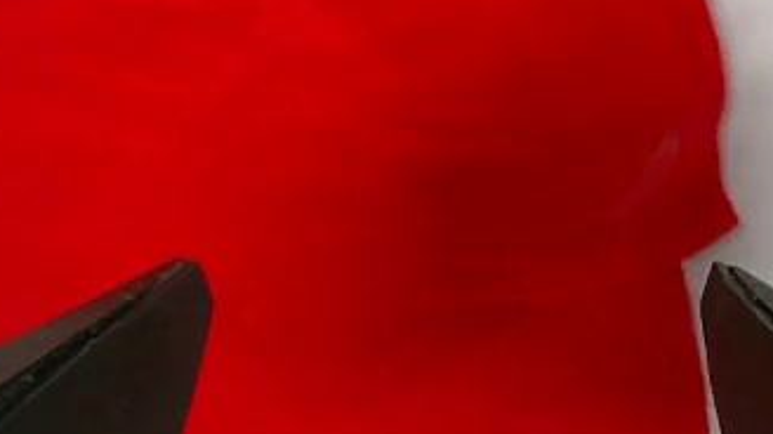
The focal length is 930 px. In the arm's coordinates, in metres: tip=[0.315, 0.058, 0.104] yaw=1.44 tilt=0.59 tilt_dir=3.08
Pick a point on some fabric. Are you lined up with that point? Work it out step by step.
Fabric: pixel (406, 86)
Where the gripper would land: (487, 142)
Gap right in the image ≈ -0.020 m
Gap up in the image ≈ 0.015 m
Image right, in the arm's axes = (cos(yaw), sin(yaw)) = (cos(1.44), sin(1.44)) = (0.130, 0.991)
Image up, in the arm's axes = (-sin(yaw), cos(yaw)) = (-0.991, 0.130)
Move = gap right × image right + gap up × image up = -0.020 × (0.130, 0.991) + 0.015 × (-0.991, 0.130) = (-0.017, -0.018) m
New position = tip + move = (0.315, 0.058) + (-0.017, -0.018) = (0.298, 0.040) m
Distance to move = √((-0.017)² + (-0.018)²) = 0.025 m
Lined up (within 0.02 m)? 0.025 ≥ 0.02, so no
